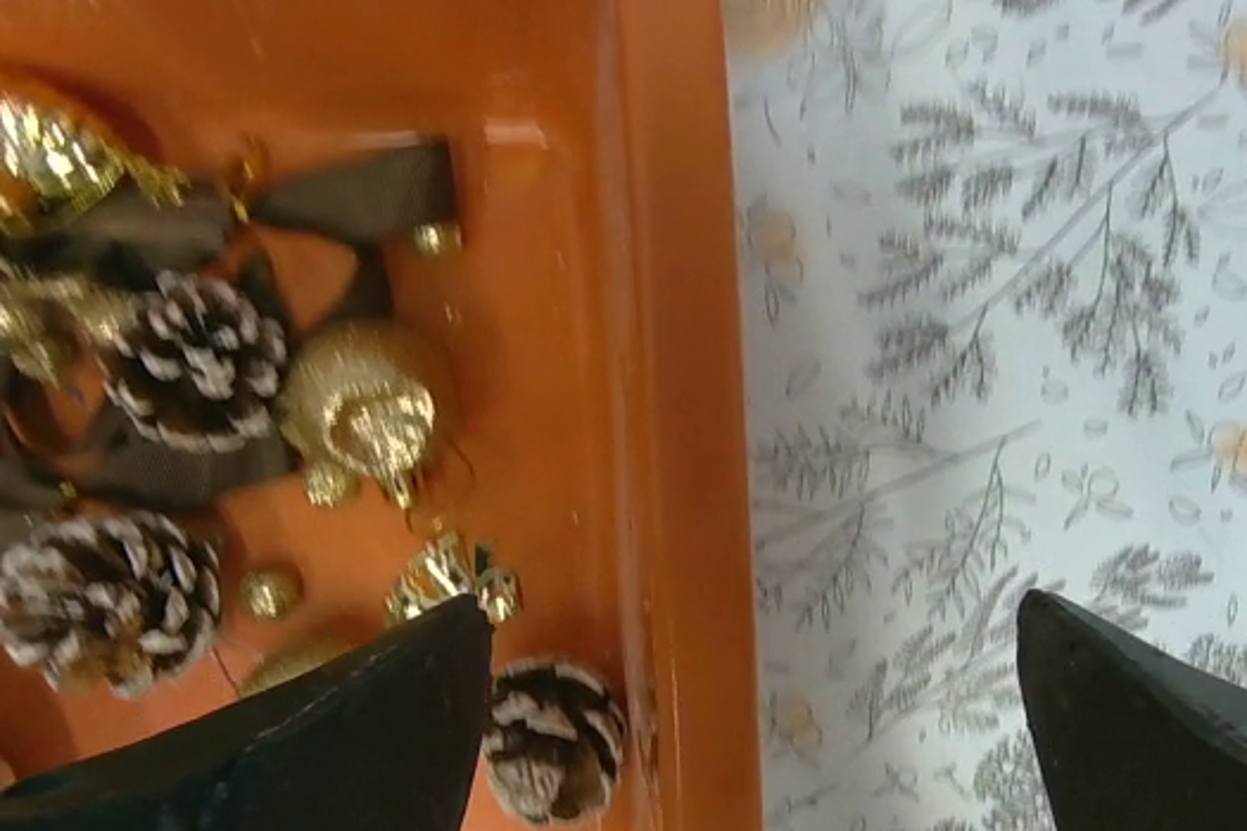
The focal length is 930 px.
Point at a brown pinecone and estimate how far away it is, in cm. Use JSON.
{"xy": [552, 746], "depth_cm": 21.4}
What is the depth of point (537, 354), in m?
0.24
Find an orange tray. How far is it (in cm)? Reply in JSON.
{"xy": [556, 46], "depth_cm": 21.2}
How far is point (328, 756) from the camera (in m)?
0.09
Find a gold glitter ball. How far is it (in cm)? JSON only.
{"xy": [271, 587], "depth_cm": 23.7}
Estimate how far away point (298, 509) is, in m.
0.24
